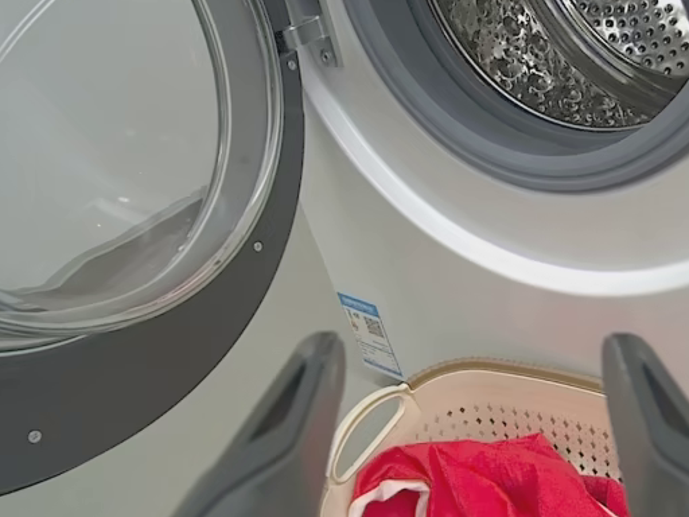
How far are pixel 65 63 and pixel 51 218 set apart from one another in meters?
0.091

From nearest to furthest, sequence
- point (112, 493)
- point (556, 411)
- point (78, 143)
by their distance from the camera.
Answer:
point (78, 143) < point (556, 411) < point (112, 493)

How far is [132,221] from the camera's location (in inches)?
18.11

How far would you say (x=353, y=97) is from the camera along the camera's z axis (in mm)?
633

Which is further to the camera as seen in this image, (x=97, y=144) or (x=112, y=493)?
(x=112, y=493)

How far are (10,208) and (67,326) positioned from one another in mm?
74

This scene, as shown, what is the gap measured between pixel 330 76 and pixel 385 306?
260 millimetres

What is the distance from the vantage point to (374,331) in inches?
32.23

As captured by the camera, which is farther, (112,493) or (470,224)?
(112,493)

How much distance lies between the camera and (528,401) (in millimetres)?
608

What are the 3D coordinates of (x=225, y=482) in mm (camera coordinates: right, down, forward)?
(-16, 29, 87)

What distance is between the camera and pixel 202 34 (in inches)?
19.30

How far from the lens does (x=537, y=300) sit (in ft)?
1.840

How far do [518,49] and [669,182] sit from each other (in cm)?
17.1

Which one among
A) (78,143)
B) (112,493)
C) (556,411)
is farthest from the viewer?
(112,493)

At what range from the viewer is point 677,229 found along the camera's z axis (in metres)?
0.461

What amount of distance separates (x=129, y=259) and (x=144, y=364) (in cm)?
9.0

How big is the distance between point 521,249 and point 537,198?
0.172 feet

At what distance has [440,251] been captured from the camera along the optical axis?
0.619 metres

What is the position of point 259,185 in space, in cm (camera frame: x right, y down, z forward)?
(-6.3, -5.4, 52.4)

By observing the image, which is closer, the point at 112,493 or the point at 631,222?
the point at 631,222

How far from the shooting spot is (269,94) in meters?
0.536

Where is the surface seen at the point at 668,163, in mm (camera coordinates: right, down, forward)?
(226, -69, 448)
